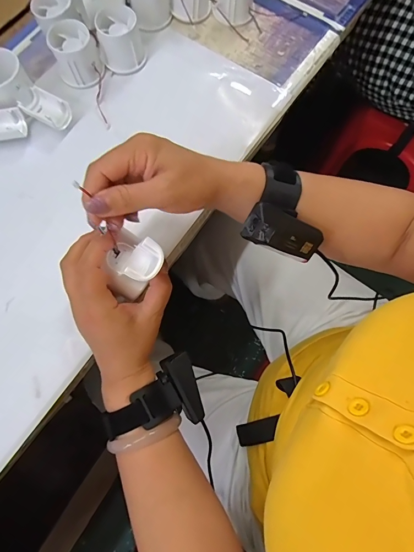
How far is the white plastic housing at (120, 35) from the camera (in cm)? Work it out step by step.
Edge pixels: (111, 5), (128, 74)
Real size ~ 9.1 cm
Apparent size = sqrt((128 - 111)**2 + (74 - 5)**2) = 71 px
Focal length ~ 330 px
Depth = focal length * real size / apparent size = 330 * 9.1 / 71 = 42.3 cm
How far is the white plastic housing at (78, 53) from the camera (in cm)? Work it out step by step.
Edge pixels: (61, 20), (90, 87)
Real size ~ 9.2 cm
Apparent size = sqrt((90 - 61)**2 + (87 - 20)**2) = 73 px
Depth = focal length * real size / apparent size = 330 * 9.2 / 73 = 41.6 cm
